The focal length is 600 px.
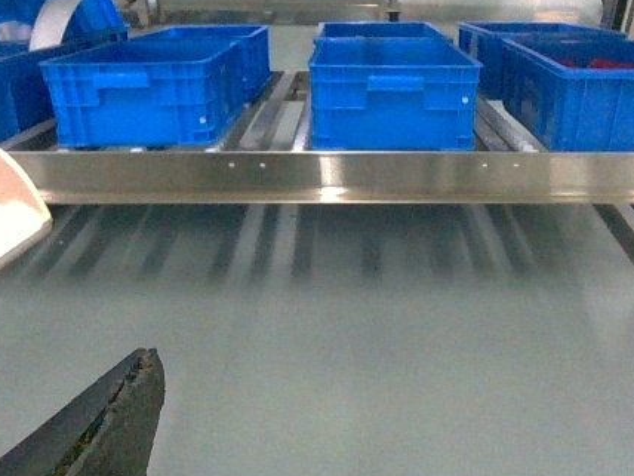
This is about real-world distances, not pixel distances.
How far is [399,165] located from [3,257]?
2.868ft

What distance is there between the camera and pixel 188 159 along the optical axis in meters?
1.098

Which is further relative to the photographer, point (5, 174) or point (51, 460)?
point (5, 174)

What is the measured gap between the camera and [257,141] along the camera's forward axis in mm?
1182

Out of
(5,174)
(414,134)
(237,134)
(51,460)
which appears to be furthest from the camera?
(237,134)

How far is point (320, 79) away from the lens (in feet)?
3.547

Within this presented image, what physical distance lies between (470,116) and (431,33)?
2.235 feet

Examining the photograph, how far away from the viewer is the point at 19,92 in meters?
1.238

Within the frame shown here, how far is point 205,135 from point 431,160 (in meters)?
0.442

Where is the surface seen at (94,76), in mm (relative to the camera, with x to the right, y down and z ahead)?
(-412, -300, 1120)

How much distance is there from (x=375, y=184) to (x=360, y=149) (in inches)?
3.20

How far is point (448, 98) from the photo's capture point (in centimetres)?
108.9

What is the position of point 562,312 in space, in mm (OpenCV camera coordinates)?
(517, 156, 1223)

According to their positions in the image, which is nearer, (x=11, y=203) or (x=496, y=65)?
(x=11, y=203)

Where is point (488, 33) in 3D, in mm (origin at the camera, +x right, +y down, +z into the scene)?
(439, -525, 1498)

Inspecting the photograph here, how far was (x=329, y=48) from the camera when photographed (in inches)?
56.97

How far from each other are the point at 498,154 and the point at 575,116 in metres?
0.160

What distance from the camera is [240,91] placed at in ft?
4.834

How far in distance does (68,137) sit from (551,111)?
0.931m

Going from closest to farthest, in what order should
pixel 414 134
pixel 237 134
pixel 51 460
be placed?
pixel 51 460 < pixel 414 134 < pixel 237 134

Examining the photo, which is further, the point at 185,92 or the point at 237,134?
the point at 237,134

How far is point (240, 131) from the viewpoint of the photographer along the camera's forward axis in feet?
4.500

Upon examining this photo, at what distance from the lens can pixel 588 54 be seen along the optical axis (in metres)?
1.427
